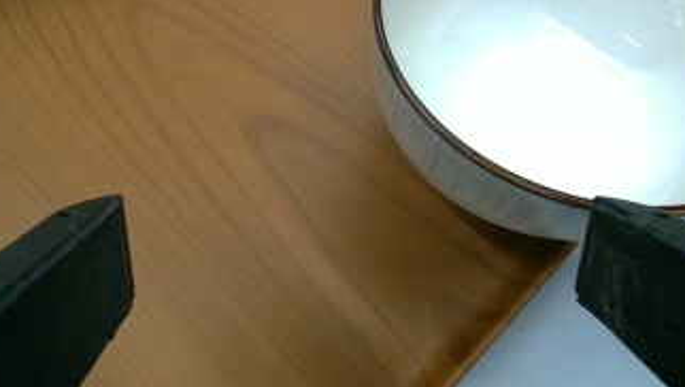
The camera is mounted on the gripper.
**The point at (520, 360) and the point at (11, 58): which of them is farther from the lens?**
The point at (11, 58).

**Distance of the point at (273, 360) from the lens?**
5.9 inches.

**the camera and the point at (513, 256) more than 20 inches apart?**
No.

